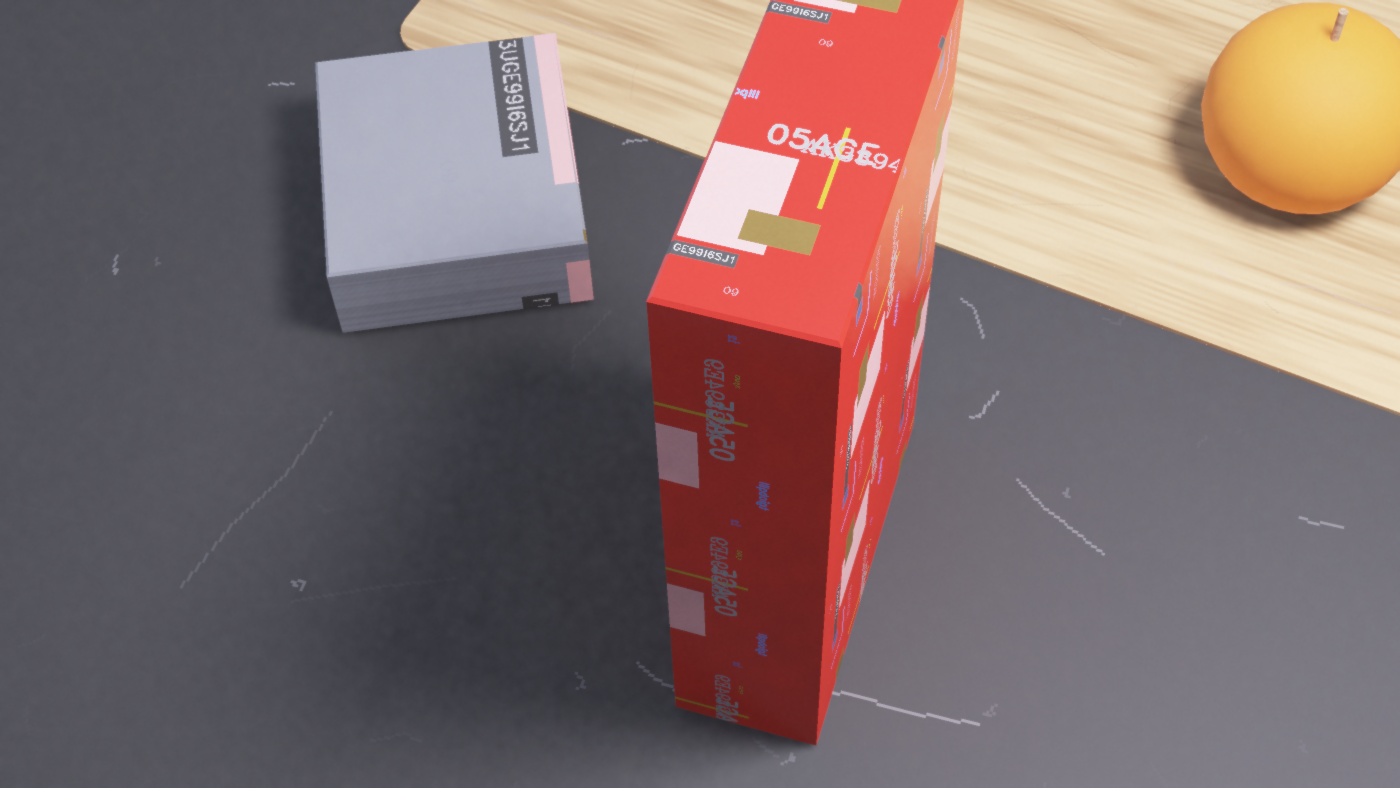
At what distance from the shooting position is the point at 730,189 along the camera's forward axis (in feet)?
1.205

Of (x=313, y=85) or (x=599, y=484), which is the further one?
(x=313, y=85)

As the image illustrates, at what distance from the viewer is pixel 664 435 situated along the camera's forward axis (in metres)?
0.389

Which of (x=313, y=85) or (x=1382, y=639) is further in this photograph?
(x=313, y=85)

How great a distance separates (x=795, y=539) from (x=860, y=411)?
0.098 ft

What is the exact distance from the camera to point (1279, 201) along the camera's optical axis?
55.4 cm

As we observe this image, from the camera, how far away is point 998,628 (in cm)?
50.2

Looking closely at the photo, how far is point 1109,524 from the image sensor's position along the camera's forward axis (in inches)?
20.40

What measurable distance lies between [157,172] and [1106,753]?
12.81 inches

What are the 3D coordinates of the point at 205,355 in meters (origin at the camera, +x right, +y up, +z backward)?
(-0.139, 0.011, -0.556)

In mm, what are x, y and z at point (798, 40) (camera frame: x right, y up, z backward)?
(19, 70, -389)

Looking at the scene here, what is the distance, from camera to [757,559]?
0.417 metres

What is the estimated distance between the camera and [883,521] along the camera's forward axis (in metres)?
0.517

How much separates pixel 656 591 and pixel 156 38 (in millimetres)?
259

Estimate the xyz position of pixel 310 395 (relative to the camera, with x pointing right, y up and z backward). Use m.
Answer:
(-0.108, 0.000, -0.547)

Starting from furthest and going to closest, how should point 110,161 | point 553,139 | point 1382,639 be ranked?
point 110,161
point 553,139
point 1382,639

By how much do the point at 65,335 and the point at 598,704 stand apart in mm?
194

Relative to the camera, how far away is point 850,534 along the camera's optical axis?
0.441 m

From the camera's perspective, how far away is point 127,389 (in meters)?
0.550

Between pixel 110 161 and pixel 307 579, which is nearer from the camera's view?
pixel 307 579

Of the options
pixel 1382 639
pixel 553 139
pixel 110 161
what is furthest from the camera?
pixel 110 161

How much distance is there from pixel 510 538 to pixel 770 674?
94 millimetres

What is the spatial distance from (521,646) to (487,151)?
0.146 metres
